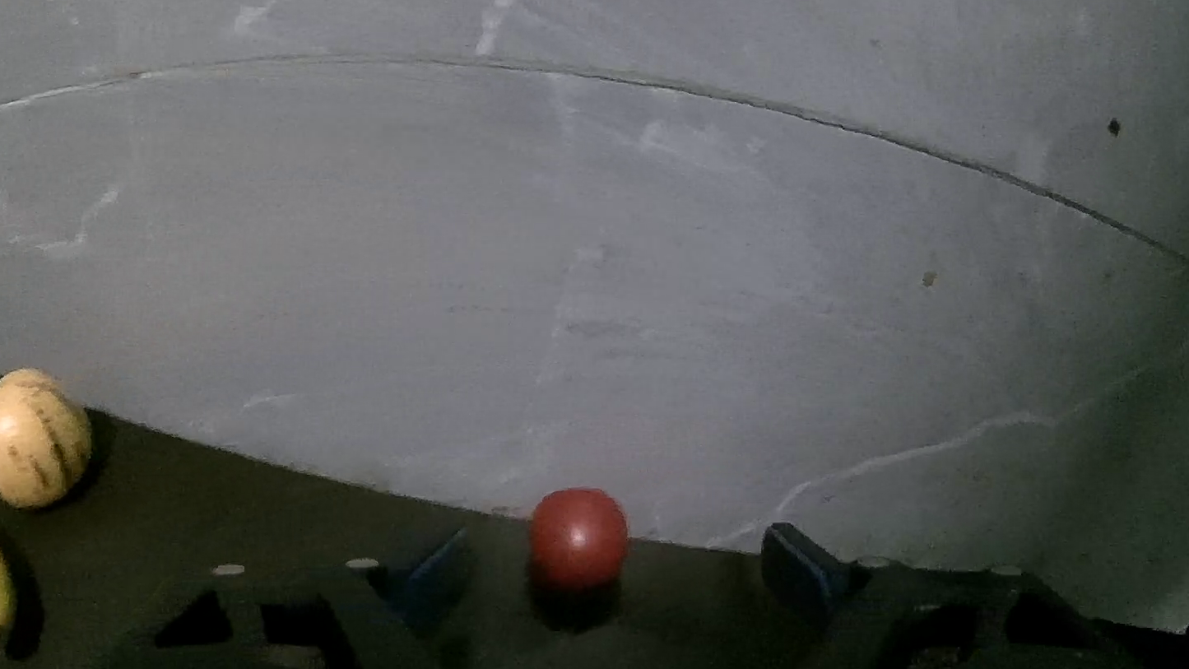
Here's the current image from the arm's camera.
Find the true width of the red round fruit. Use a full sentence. Side to side, the width of the red round fruit is about 3 cm.
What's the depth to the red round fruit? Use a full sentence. The distance from the camera to the red round fruit is 17 cm.
